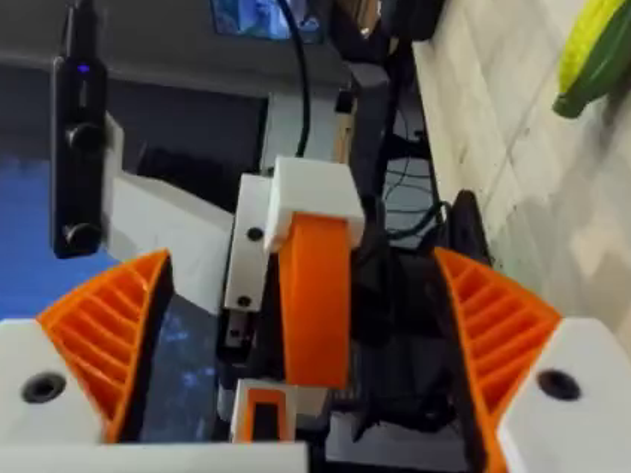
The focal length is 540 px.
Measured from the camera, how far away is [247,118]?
286.8cm

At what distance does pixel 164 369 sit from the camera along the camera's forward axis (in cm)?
218.2

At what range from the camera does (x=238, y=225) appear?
0.867 feet

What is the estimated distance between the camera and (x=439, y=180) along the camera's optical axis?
0.58m

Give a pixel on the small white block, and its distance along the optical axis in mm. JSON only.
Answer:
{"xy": [317, 195], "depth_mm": 216}

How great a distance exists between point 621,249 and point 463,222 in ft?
0.61

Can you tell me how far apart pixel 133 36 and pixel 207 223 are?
9.018ft

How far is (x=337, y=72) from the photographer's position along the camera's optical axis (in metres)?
2.83

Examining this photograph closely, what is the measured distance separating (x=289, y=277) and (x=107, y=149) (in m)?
0.17

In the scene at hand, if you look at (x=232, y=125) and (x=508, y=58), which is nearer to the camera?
(x=508, y=58)

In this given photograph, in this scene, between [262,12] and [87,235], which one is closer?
[87,235]

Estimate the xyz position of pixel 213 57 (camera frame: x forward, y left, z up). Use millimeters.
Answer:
(2796, 531, 933)

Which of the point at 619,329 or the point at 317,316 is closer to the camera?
the point at 317,316

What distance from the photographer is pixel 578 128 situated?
13.28 inches

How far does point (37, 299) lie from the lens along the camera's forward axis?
2.18 m

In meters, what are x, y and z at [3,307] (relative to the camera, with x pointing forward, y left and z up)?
(2.144, 1.266, -0.287)

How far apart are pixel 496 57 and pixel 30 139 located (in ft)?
8.65

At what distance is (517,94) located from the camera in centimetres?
42.3
